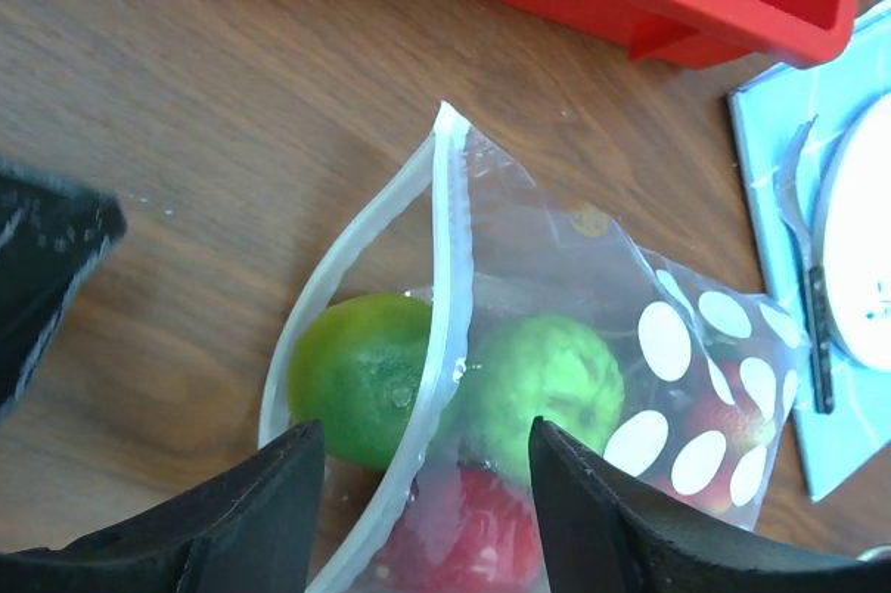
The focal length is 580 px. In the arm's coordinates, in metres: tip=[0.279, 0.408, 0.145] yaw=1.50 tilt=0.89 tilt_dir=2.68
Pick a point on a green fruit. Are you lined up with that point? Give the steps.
Green fruit: at (354, 369)
Where the gripper would land, going straight down: (340, 396)
Error right in the image: about 0.005 m
Error up in the image: about 0.010 m
Image right, in the arm's axes = (cos(yaw), sin(yaw)) = (cos(1.50), sin(1.50)) = (0.071, 0.997)
Image up, in the arm's axes = (-sin(yaw), cos(yaw)) = (-0.997, 0.071)
Move = error right * image right + error up * image up = 0.005 * (0.071, 0.997) + 0.010 * (-0.997, 0.071) = (-0.010, 0.006) m
New position = tip + move = (0.279, 0.408) + (-0.010, 0.006) = (0.269, 0.414) m
Length of the move = sqrt((-0.010)^2 + 0.006^2) = 0.012 m
Lined up (within 0.02 m)? 0.012 < 0.02, so yes
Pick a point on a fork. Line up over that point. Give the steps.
Fork: at (788, 199)
Where the gripper would land, going straight down: (340, 396)
Error right in the image: about 0.315 m
Error up in the image: about 0.110 m
Image right, in the arm's axes = (cos(yaw), sin(yaw)) = (cos(1.50), sin(1.50)) = (0.071, 0.997)
Image up, in the arm's axes = (-sin(yaw), cos(yaw)) = (-0.997, 0.071)
Move = error right * image right + error up * image up = 0.315 * (0.071, 0.997) + 0.110 * (-0.997, 0.071) = (-0.087, 0.322) m
New position = tip + move = (0.279, 0.408) + (-0.087, 0.322) = (0.192, 0.730) m
Length of the move = sqrt((-0.087)^2 + 0.322^2) = 0.334 m
Lined up before moving (within 0.02 m)? 0.334 >= 0.02, so no
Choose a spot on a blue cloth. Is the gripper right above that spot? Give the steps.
Blue cloth: at (784, 96)
Where the gripper would land, going straight down: (340, 396)
Error right in the image: about 0.298 m
Error up in the image: about 0.170 m
Image right, in the arm's axes = (cos(yaw), sin(yaw)) = (cos(1.50), sin(1.50)) = (0.071, 0.997)
Image up, in the arm's axes = (-sin(yaw), cos(yaw)) = (-0.997, 0.071)
Move = error right * image right + error up * image up = 0.298 * (0.071, 0.997) + 0.170 * (-0.997, 0.071) = (-0.148, 0.309) m
New position = tip + move = (0.279, 0.408) + (-0.148, 0.309) = (0.131, 0.717) m
Length of the move = sqrt((-0.148)^2 + 0.309^2) = 0.343 m
Lined up (within 0.02 m)? 0.343 >= 0.02, so no
